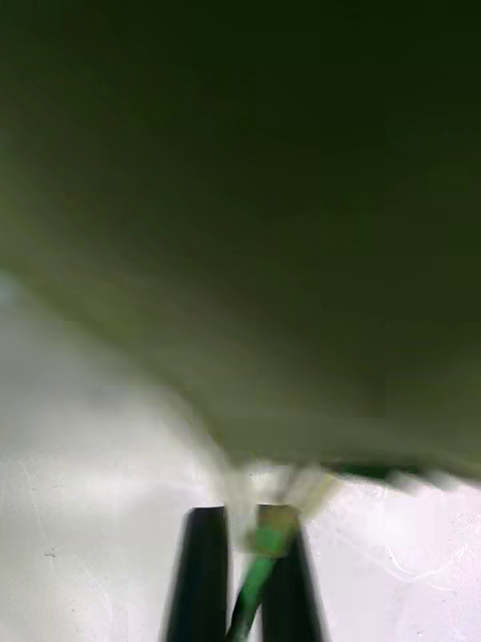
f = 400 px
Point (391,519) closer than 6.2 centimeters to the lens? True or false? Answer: False.
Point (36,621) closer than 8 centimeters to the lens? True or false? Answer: False.
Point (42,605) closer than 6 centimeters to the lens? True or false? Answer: False.
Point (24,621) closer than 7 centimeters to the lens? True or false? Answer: False.
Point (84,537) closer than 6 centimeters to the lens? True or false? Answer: False.
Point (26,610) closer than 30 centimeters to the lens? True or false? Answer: True.
